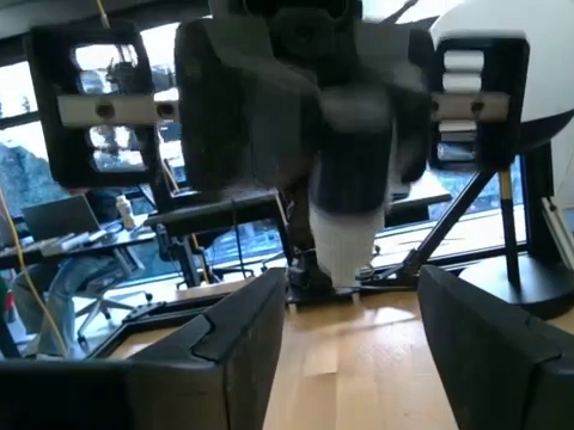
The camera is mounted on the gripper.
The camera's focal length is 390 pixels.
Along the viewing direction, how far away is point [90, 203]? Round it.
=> around 94 in
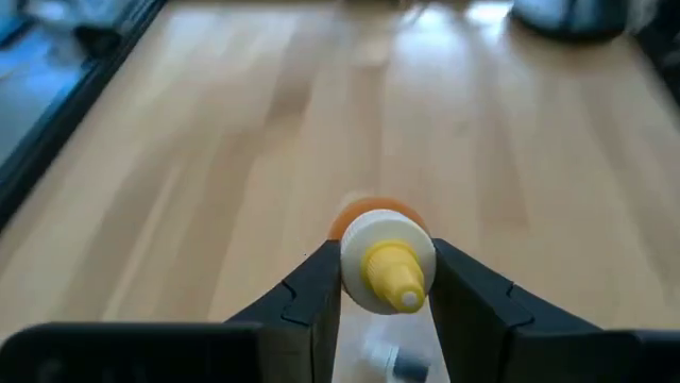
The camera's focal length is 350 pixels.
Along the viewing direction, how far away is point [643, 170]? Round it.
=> around 14 in
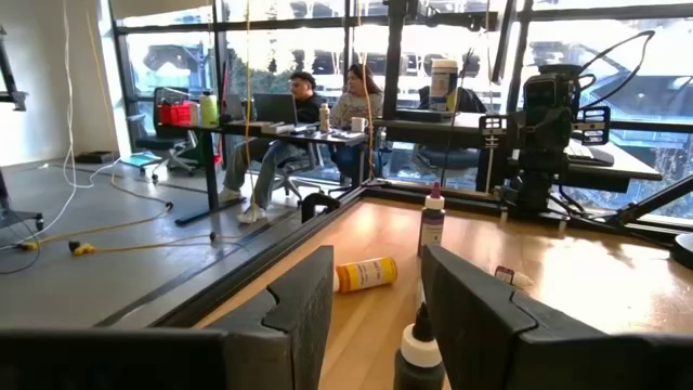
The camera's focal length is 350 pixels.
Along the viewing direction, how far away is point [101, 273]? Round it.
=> around 87 in
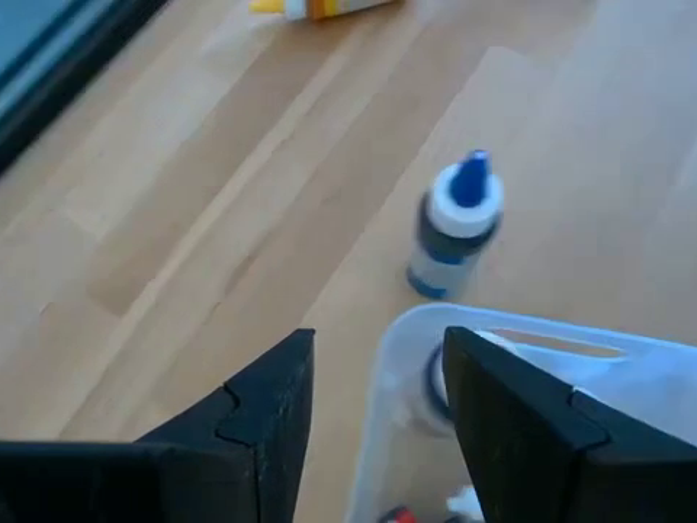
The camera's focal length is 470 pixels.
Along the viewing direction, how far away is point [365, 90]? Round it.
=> around 13 in
